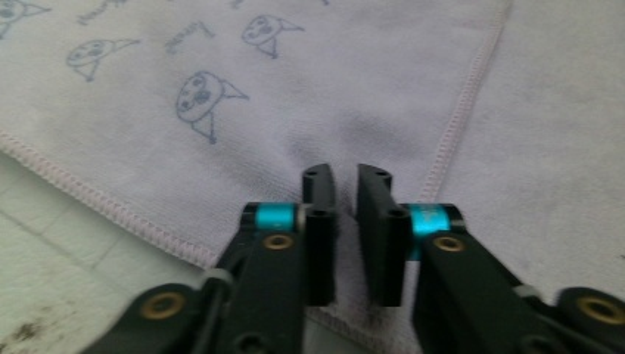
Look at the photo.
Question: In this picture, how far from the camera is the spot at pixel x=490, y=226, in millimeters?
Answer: 111 mm

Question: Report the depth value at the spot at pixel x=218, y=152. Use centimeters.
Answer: 11.6 cm

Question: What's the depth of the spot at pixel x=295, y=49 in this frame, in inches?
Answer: 6.6 in

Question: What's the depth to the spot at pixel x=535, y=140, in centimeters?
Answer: 15.0 cm

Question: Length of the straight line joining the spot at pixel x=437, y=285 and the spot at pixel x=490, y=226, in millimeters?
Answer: 61 mm

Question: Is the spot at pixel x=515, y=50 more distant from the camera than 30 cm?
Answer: no

